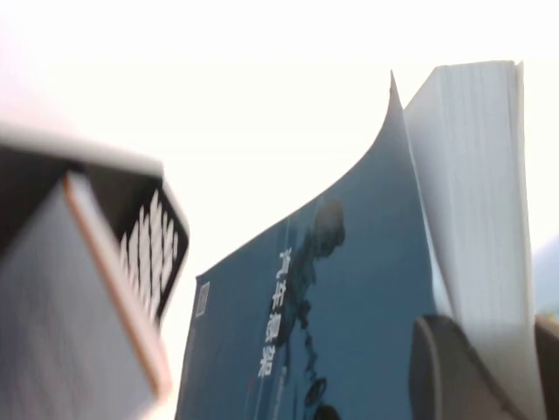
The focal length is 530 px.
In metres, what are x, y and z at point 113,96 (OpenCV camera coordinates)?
(-0.140, -0.103, 0.455)

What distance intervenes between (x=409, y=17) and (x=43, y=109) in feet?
1.102

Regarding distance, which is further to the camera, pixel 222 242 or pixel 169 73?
pixel 222 242

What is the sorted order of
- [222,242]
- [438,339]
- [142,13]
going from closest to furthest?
[438,339] → [142,13] → [222,242]

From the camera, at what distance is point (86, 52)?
42.0 cm

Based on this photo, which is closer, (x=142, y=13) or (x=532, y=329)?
(x=532, y=329)

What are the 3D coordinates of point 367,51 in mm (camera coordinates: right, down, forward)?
(88, -160, 512)

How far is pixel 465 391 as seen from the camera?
3.15 inches

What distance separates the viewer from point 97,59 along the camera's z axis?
1.404 ft

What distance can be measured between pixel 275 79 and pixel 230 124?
0.211 feet

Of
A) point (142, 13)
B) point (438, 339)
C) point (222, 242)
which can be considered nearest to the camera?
point (438, 339)

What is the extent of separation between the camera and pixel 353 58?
513 millimetres

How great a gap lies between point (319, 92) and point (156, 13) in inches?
7.06

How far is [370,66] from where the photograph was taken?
526 mm

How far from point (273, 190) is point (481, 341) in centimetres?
52.5

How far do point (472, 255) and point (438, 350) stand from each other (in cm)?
2.3

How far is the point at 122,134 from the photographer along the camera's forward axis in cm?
48.4

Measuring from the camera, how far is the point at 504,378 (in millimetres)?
105

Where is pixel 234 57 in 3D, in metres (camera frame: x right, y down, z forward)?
(-0.038, -0.144, 0.477)

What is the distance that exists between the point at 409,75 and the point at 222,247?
29.6 cm

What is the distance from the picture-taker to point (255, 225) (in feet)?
2.146

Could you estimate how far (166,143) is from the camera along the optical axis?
0.512 metres

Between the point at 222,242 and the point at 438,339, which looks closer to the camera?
the point at 438,339
